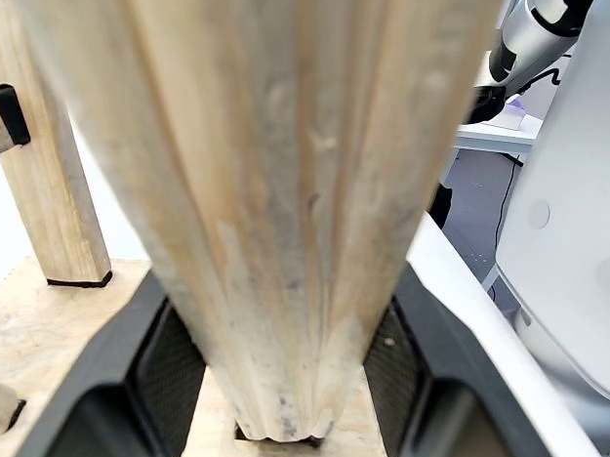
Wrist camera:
Prompt: Estimate the camera's range to point column 20, row 259. Measure in centimetres.
Response: 24.4 cm

Prompt: closest to cam between point column 47, row 98 and point column 388, row 308?
Response: point column 388, row 308

Prompt: Depth to point column 78, row 207, please. Measure in centimetres.
Response: 20.1 cm

Prompt: Find the distance between point column 143, row 311 and the camera. Measure in centimetres.
Response: 6.0 cm

Prompt: Based on this photo, what's the distance between point column 47, row 98 and point column 78, row 207? Measure in centimetres.
Response: 6.9 cm

